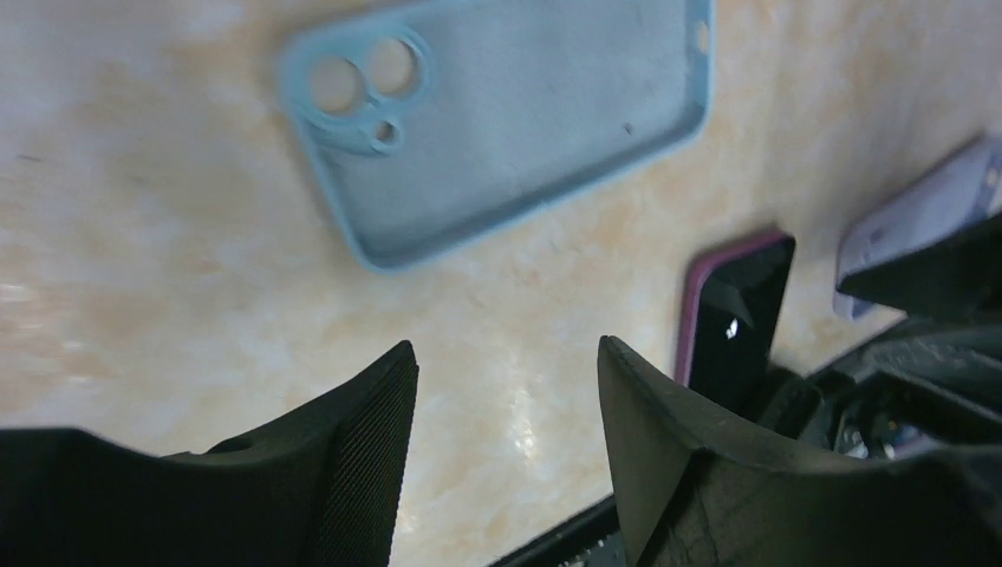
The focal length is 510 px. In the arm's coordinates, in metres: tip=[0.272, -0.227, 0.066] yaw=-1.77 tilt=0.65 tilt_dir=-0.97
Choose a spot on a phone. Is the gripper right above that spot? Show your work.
Phone: pixel (739, 274)
Spot straight below the gripper: (442, 283)
Offset right in the picture: about 0.159 m
Offset up in the picture: about -0.023 m
Picture right, in the arm's axes = (cos(yaw), sin(yaw)) = (cos(-1.77), sin(-1.77)) = (-0.198, -0.980)
Picture up, in the arm's axes = (-sin(yaw), cos(yaw)) = (0.980, -0.198)
Move = offset right * picture right + offset up * picture up = 0.159 * (-0.198, -0.980) + (-0.023) * (0.980, -0.198) = (-0.054, -0.151) m
New position = tip + move = (0.272, -0.227) + (-0.054, -0.151) = (0.218, -0.378) m
Length of the move = sqrt((-0.054)^2 + (-0.151)^2) = 0.160 m
Lined up (within 0.02 m)? 0.160 >= 0.02, so no
